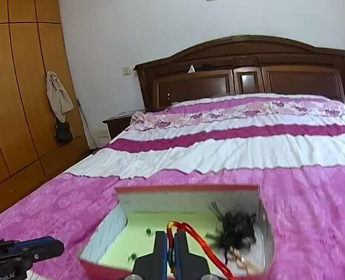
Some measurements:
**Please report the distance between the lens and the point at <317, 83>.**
156 centimeters

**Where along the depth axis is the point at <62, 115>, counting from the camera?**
218 centimeters

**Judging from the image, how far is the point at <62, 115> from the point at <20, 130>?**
53 centimeters

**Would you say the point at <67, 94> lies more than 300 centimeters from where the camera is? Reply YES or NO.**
NO

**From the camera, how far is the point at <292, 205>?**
37 centimeters

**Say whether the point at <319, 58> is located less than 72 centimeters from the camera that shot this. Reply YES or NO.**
NO

